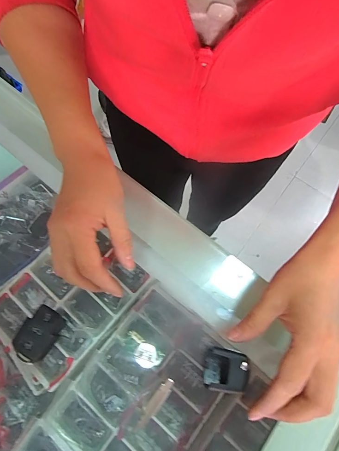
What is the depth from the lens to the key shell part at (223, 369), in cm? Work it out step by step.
Edge pixels: (202, 370), (250, 370)
Real span across the line of sight ≈ 4.2 cm
Span in the image = 250 − 202 = 48 px
Focal length ≈ 260 px
Depth = focal length × real span ÷ span in the image = 260 × 4.2 ÷ 48 = 22.8 cm
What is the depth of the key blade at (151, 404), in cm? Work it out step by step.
Edge pixels: (173, 380), (134, 430)
Real span across the line of sight ≈ 5.4 cm
Span in the image = √((173 − 134)² + (430 − 380)²) = 63 px
Depth = focal length × real span ÷ span in the image = 260 × 5.4 ÷ 63 = 22.3 cm
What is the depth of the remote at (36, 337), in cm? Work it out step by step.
Edge pixels: (58, 312), (20, 360)
Real span across the line of sight ≈ 5.3 cm
Span in the image = √((58 − 20)² + (360 − 312)²) = 61 px
Depth = focal length × real span ÷ span in the image = 260 × 5.3 ÷ 61 = 22.6 cm
